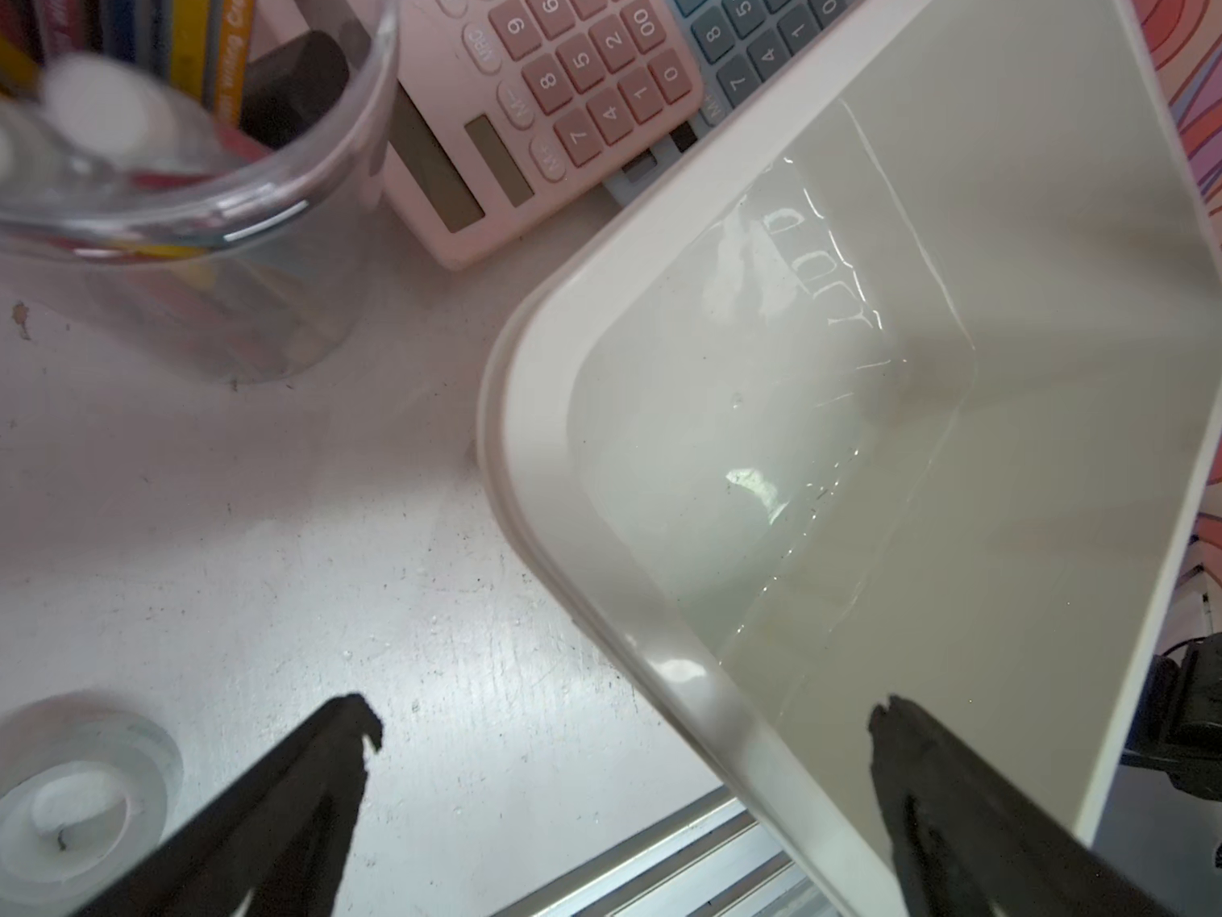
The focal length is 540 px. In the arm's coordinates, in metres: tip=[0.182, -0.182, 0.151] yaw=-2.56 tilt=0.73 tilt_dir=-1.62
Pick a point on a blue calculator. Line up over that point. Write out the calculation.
Blue calculator: pixel (754, 1)
Where the gripper would land: (452, 591)
Gap right in the image: about 0.118 m
Gap up in the image: about 0.248 m
Image right, in the arm's axes = (cos(yaw), sin(yaw)) = (cos(-2.56), sin(-2.56)) = (-0.836, -0.549)
Image up, in the arm's axes = (-sin(yaw), cos(yaw)) = (0.549, -0.836)
Move = gap right * image right + gap up * image up = 0.118 * (-0.836, -0.549) + 0.248 * (0.549, -0.836) = (0.038, -0.272) m
Target = tip + move = (0.182, -0.182) + (0.038, -0.272) = (0.220, -0.454) m
Length of the move = sqrt(0.038^2 + (-0.272)^2) = 0.275 m
Lined up to begin with (within 0.02 m)? 0.275 >= 0.02, so no
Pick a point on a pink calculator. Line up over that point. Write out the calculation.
Pink calculator: pixel (545, 61)
Where the gripper would land: (452, 591)
Gap right in the image: about 0.021 m
Gap up in the image: about 0.194 m
Image right, in the arm's axes = (cos(yaw), sin(yaw)) = (cos(-2.56), sin(-2.56)) = (-0.836, -0.549)
Image up, in the arm's axes = (-sin(yaw), cos(yaw)) = (0.549, -0.836)
Move = gap right * image right + gap up * image up = 0.021 * (-0.836, -0.549) + 0.194 * (0.549, -0.836) = (0.089, -0.174) m
Target = tip + move = (0.182, -0.182) + (0.089, -0.174) = (0.271, -0.356) m
Length of the move = sqrt(0.089^2 + (-0.174)^2) = 0.195 m
Lined up to begin with (within 0.02 m)? 0.195 >= 0.02, so no
